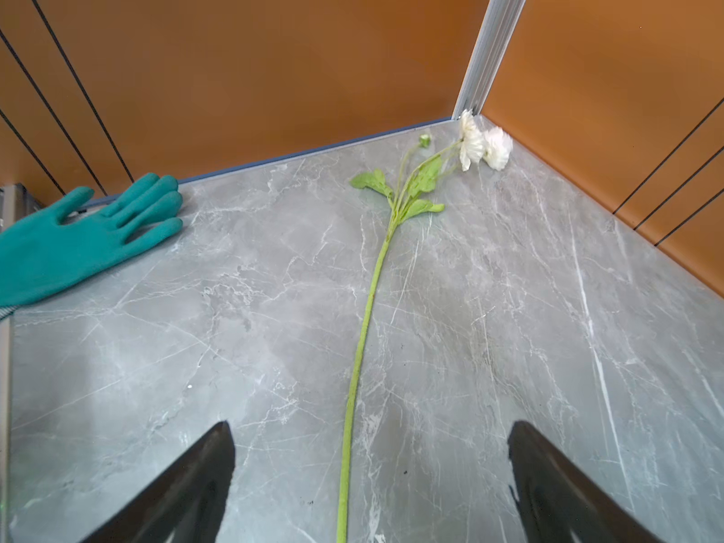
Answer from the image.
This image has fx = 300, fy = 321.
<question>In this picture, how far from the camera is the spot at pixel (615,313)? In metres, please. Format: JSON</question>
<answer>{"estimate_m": 0.355}</answer>
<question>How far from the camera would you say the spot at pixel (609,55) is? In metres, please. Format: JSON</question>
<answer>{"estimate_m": 0.431}</answer>
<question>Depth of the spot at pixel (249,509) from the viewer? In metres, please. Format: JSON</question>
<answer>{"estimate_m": 0.219}</answer>
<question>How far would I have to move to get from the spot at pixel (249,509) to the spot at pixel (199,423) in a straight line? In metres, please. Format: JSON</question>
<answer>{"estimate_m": 0.070}</answer>
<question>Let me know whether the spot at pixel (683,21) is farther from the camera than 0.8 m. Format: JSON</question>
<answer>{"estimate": false}</answer>
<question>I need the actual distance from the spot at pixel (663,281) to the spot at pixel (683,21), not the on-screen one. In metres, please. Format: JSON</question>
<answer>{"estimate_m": 0.306}</answer>
